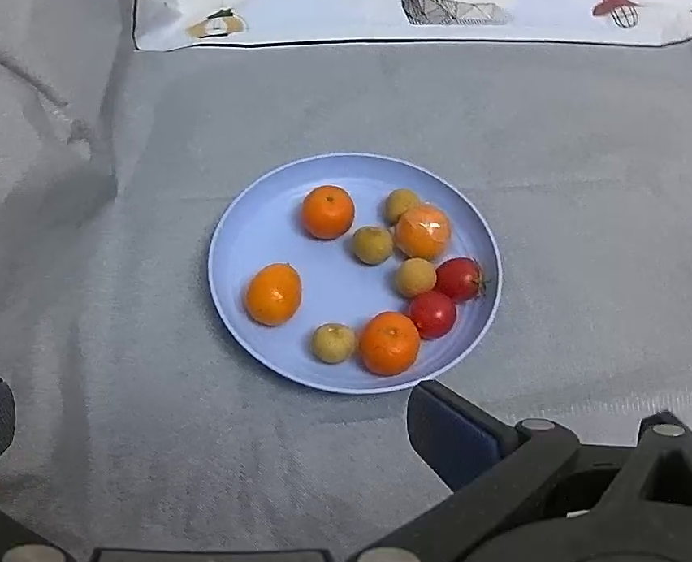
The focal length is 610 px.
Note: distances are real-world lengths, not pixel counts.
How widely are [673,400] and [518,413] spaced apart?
0.363 feet

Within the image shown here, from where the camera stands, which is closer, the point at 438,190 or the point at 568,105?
the point at 438,190

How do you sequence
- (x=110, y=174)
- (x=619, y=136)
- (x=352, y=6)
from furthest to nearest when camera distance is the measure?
1. (x=352, y=6)
2. (x=619, y=136)
3. (x=110, y=174)

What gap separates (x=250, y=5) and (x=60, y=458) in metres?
0.501

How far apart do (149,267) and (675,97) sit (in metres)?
0.515

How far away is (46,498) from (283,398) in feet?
0.479

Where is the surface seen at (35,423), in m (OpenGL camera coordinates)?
(-0.157, -0.077, -0.277)

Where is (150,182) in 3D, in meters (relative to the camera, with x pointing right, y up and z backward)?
(-0.151, 0.077, -0.450)

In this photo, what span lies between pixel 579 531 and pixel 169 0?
640 mm

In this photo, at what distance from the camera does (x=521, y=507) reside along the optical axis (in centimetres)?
7.4

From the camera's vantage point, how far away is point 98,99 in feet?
1.269

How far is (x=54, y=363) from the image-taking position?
318 millimetres

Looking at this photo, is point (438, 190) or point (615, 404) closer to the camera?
point (615, 404)

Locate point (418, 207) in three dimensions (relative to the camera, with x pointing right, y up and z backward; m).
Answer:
(0.049, 0.048, -0.398)

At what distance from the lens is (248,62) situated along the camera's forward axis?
53.6cm

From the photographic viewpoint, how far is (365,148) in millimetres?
476

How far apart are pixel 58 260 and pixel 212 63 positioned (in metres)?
0.274

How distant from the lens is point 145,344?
0.366m

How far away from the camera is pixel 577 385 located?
35.9 cm

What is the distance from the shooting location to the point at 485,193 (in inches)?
17.73

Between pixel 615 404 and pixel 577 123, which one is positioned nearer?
pixel 615 404

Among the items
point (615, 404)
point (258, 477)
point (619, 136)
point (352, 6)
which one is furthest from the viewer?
point (352, 6)

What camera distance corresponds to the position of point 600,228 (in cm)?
43.2
